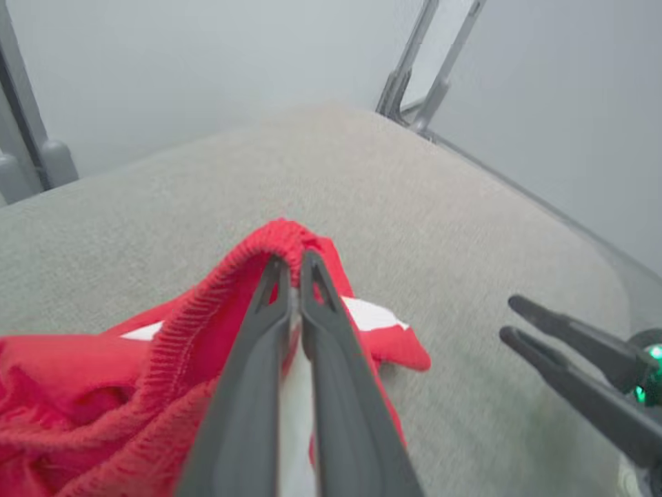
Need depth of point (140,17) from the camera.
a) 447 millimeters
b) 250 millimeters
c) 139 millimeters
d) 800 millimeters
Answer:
a
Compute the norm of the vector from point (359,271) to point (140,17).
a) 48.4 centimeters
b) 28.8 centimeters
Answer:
a
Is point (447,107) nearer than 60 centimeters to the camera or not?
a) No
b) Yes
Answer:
a
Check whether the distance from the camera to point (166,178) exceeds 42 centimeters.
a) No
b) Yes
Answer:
a
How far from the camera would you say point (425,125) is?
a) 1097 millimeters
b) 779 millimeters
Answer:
a
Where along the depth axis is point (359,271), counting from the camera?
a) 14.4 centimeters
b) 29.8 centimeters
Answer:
b
